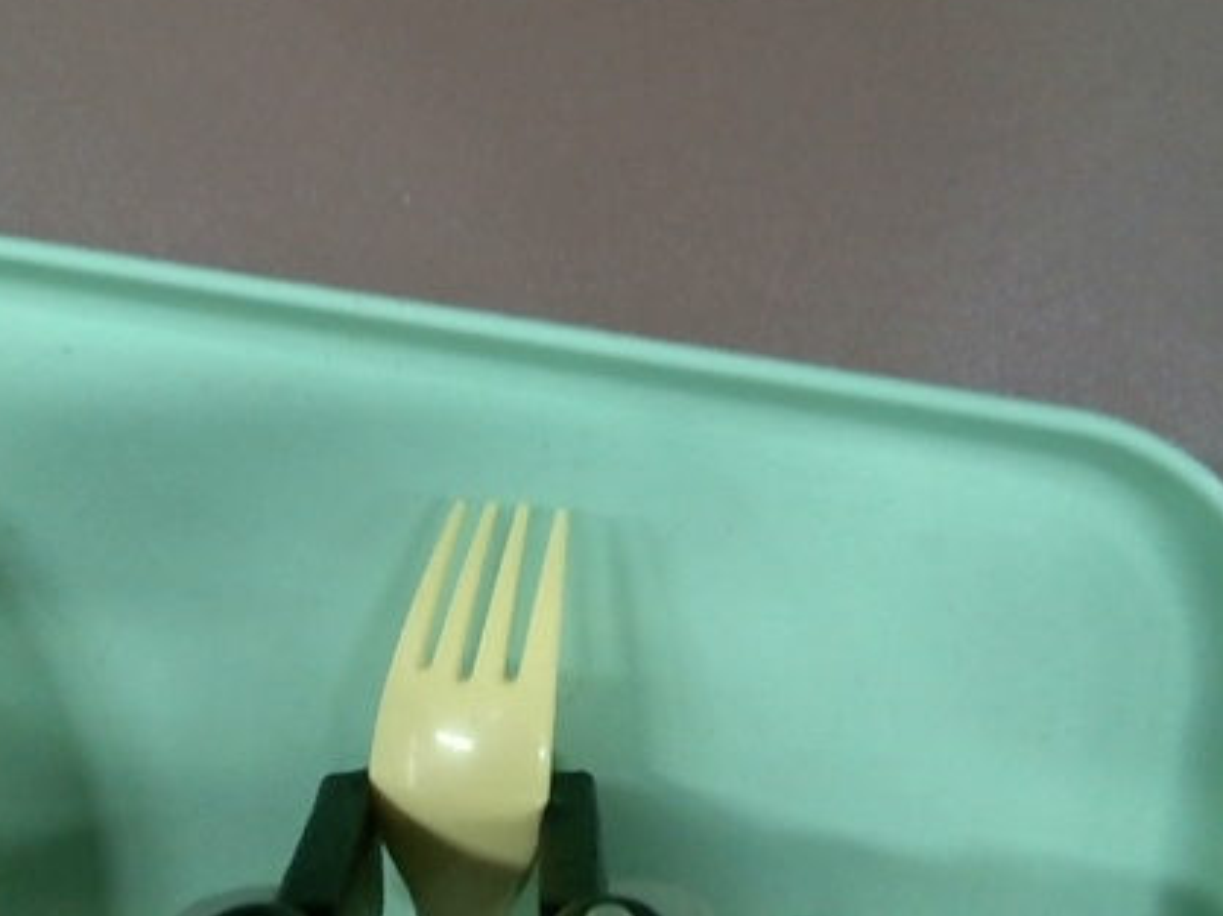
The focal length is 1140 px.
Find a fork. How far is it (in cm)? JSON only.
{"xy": [463, 738], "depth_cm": 15.1}
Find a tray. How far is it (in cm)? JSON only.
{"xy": [940, 671], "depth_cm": 15.5}
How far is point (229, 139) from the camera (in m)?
0.175
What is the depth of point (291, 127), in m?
0.174
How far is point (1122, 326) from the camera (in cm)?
15.7
